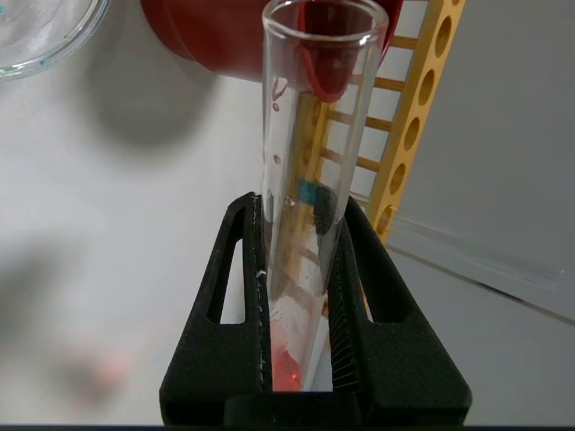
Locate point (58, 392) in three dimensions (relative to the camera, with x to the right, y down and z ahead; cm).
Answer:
(-12.5, 9.7, 20.1)

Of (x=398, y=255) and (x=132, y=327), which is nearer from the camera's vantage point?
(x=132, y=327)

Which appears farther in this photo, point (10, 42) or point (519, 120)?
point (519, 120)

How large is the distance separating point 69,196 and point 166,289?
97mm

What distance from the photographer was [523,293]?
1.364ft

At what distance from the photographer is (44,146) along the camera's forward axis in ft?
0.50

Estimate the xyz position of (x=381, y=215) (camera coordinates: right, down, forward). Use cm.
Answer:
(6.2, 0.0, 26.6)

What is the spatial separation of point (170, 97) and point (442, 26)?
166 mm

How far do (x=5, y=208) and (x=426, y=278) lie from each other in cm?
42.9

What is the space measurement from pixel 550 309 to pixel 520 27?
0.28 metres

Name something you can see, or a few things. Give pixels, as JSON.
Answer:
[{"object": "red-pigment tube", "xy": [319, 149]}]

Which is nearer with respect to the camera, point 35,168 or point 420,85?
point 35,168

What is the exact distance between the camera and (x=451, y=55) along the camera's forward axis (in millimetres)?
430

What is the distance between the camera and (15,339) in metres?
0.17

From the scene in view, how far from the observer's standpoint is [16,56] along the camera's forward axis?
0.442 ft

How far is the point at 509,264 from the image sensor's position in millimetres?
420

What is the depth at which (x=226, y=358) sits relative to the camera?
83mm

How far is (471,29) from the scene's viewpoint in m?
0.42
